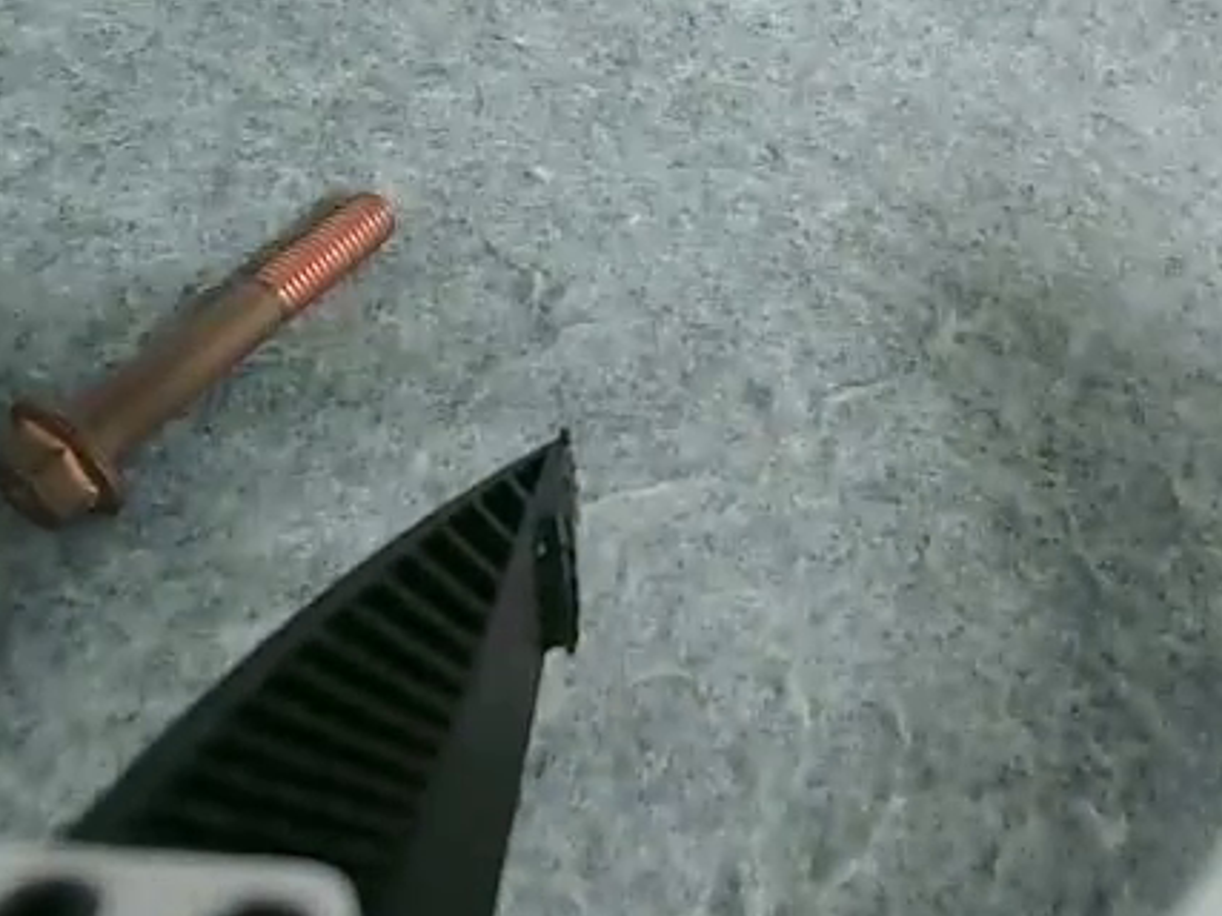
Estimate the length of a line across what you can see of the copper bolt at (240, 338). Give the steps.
Physical span ≈ 6.9 cm
Endpoints: (6, 494), (379, 247)
Span in the image = √((379 - 6)² + (494 - 247)²) = 447 px
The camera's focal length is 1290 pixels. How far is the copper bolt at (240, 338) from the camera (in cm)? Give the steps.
Depth = focal length · physical span / span in the image = 1290 · 6.9 / 447 = 19.9 cm
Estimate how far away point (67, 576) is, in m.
0.183
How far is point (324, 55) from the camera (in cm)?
24.2
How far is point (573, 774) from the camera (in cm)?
19.4
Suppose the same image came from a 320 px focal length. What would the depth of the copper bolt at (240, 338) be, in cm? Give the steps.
Depth = focal length · physical span / span in the image = 320 · 6.9 / 447 = 4.9 cm
